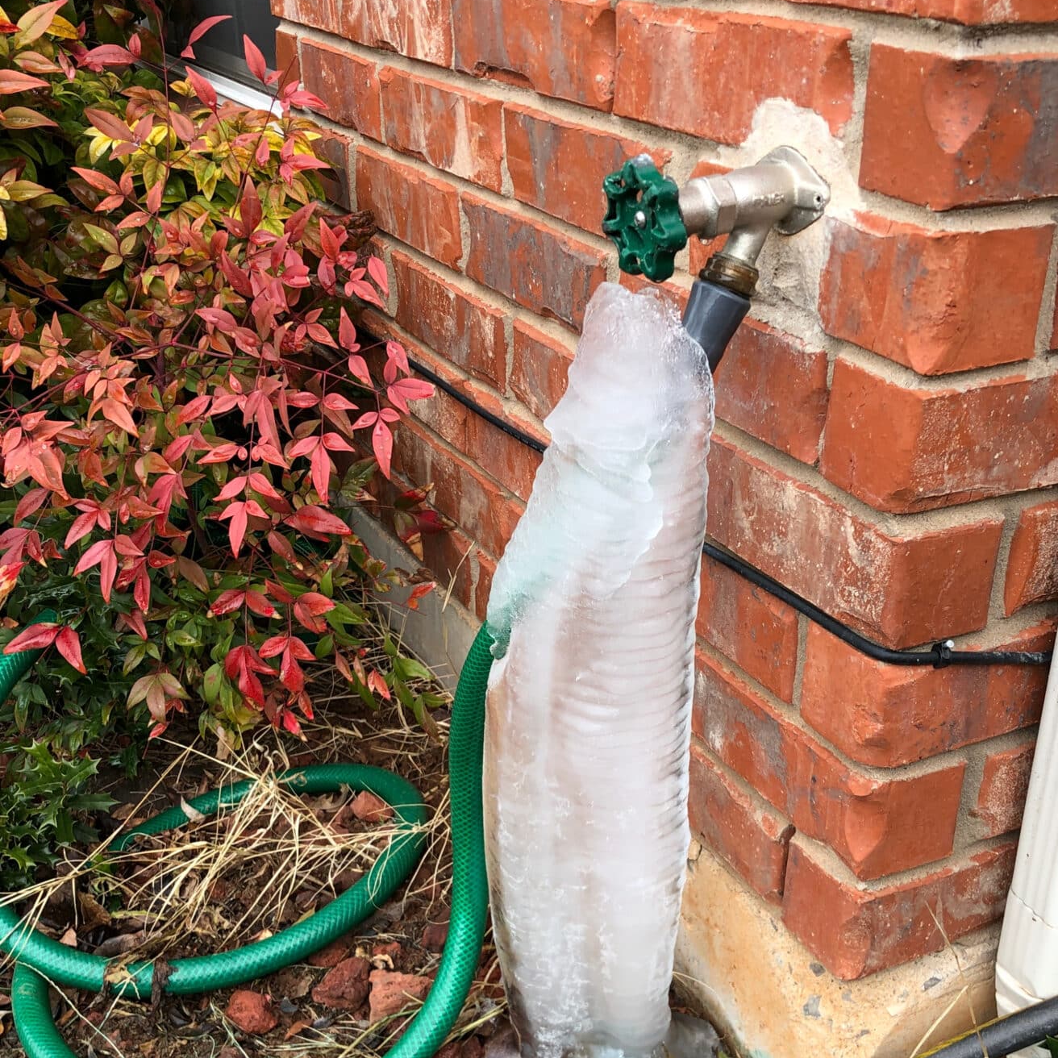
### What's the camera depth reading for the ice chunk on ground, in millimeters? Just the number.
1024

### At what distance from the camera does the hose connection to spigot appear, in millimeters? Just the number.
897

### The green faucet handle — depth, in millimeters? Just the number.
895

